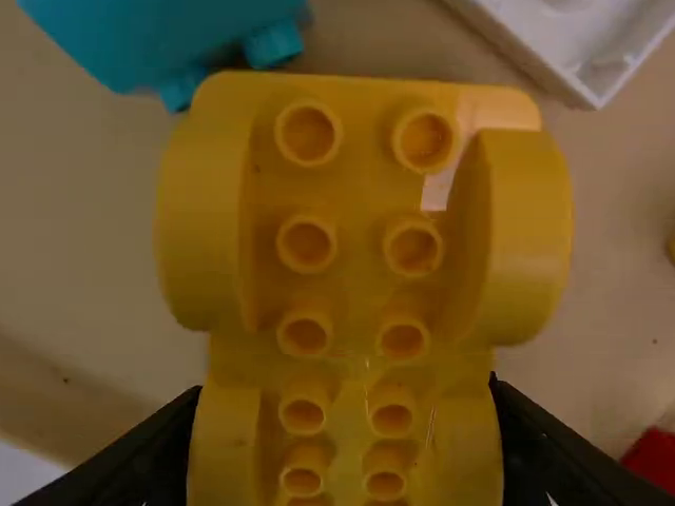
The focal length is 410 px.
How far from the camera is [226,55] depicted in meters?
0.067

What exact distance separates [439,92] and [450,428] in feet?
0.189

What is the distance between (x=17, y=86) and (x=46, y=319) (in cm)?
5.0

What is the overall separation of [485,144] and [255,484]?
6.9 cm

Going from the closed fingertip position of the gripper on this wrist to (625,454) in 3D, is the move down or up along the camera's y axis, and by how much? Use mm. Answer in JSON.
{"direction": "down", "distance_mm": 18}

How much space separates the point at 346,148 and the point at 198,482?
0.205 ft

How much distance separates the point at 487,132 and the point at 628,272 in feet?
0.176

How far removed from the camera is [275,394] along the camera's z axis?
76 mm

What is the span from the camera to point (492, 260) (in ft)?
0.186

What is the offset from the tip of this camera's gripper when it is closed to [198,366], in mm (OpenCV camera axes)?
(-36, -8, 3)

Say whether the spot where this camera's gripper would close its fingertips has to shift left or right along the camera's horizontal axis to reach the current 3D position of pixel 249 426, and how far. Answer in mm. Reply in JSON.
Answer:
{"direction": "left", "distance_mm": 18}

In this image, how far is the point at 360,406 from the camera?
77mm

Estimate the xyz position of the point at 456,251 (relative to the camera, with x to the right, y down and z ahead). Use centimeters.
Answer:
(1.7, -0.1, 6.6)

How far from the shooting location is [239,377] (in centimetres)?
7.5

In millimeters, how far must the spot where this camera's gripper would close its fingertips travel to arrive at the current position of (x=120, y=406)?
57

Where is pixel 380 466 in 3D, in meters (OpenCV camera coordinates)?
(0.006, 0.040, 0.078)

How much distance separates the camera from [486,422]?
0.075 meters

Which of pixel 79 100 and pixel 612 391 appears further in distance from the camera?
pixel 612 391

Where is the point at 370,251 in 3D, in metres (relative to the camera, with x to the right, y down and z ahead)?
(0.004, -0.001, 0.066)

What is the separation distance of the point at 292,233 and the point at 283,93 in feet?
0.068

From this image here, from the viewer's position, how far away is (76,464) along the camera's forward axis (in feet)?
0.309

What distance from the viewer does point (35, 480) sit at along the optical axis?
113 millimetres

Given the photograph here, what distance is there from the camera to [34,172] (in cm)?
8.1
